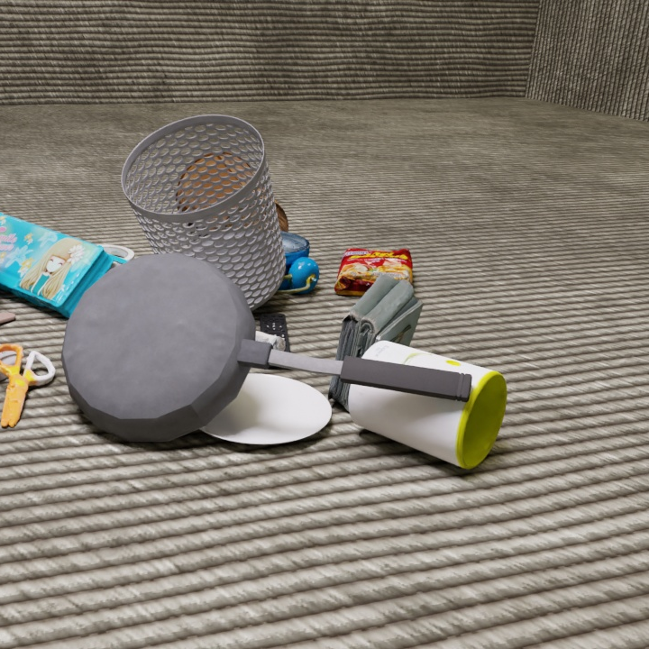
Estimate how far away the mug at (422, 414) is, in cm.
69.7
